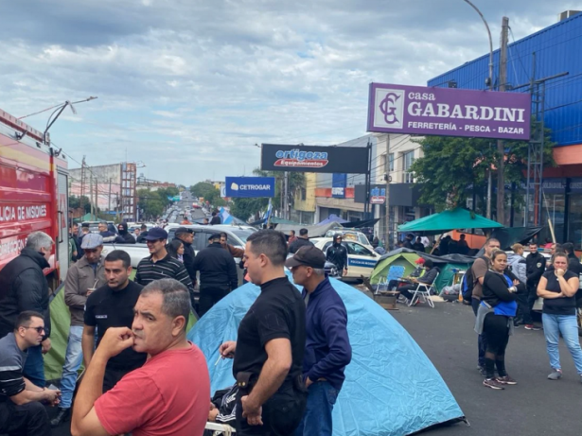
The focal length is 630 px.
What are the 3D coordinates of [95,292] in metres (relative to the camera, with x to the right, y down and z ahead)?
(-1.52, 0.58, 4.84)

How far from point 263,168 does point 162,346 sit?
116ft

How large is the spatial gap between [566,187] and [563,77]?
12.3ft

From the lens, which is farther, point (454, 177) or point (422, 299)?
point (454, 177)

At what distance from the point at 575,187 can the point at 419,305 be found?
937cm

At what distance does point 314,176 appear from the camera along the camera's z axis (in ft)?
183

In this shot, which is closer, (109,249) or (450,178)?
(109,249)

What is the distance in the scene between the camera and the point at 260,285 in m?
3.74

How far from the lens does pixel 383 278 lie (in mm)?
16534

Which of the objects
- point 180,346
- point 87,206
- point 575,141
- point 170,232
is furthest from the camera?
point 87,206

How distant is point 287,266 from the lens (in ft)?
13.6

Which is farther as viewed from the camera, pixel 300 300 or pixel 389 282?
pixel 389 282

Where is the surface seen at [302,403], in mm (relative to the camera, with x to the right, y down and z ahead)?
(64, 1072, 3673)

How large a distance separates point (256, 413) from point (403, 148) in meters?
32.7

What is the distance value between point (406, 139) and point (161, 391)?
33422mm

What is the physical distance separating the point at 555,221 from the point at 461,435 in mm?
17893

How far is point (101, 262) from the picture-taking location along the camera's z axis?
6.64 meters

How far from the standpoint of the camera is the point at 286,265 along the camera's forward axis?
13.6 feet

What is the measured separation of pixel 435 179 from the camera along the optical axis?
74.1 feet

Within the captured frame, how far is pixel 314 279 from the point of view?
13.4 ft

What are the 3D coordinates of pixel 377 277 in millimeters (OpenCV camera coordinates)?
(2236, 1555, 16698)

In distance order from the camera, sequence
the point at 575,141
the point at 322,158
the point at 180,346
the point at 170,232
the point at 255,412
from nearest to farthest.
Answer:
the point at 180,346
the point at 255,412
the point at 170,232
the point at 575,141
the point at 322,158

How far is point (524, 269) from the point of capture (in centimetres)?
1209
